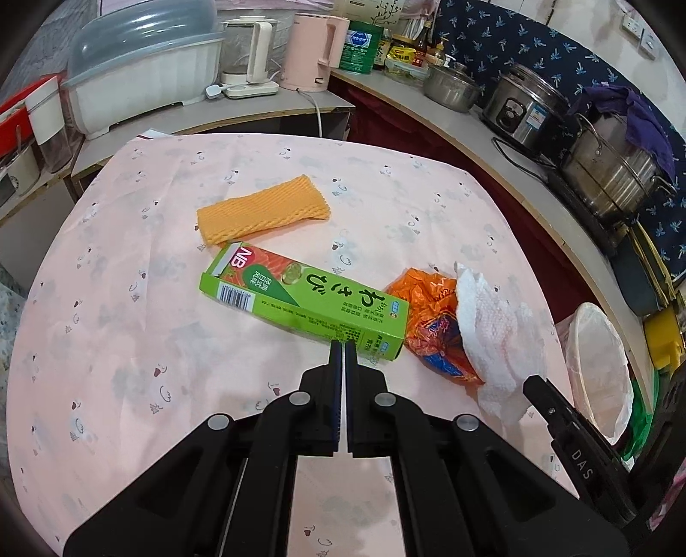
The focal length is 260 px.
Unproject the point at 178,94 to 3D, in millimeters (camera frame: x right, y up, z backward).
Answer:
(-379, 419, -404)

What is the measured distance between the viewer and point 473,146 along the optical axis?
1.546 ft

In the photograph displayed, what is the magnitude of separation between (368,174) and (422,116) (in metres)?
0.30

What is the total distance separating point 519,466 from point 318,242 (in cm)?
24.0

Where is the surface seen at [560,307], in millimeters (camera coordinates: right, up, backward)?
(490, -67, -447)

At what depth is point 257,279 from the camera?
193mm

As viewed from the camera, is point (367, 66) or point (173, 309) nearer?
point (173, 309)

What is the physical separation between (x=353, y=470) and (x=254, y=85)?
75.3 cm

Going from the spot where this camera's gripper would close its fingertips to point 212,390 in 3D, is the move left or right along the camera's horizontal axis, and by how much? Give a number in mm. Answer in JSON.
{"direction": "left", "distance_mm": 94}

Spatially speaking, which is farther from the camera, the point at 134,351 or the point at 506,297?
the point at 506,297

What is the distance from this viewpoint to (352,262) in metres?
0.25

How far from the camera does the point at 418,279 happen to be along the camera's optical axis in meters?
0.25

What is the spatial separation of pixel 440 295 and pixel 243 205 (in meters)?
0.21

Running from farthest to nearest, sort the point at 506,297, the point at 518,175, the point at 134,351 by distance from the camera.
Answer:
the point at 518,175
the point at 506,297
the point at 134,351

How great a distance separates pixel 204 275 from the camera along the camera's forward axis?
0.19 metres

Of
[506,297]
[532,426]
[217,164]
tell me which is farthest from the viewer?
[217,164]

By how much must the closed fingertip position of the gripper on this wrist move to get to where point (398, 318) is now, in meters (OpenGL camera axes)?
(0.040, 0.005, -0.057)

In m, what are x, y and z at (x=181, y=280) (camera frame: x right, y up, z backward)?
(-0.144, -0.002, -0.202)

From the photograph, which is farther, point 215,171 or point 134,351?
point 215,171

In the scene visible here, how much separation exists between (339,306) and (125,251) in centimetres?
22.7

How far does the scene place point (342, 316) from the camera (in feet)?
0.60

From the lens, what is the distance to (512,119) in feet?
1.78

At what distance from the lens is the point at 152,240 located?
0.22 metres

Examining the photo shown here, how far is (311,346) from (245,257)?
0.09 metres

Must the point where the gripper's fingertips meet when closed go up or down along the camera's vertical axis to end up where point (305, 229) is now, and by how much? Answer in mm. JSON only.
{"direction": "up", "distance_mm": 84}

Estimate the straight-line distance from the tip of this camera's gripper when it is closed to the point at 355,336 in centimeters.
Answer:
5.1

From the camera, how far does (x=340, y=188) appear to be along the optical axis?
1.030 feet
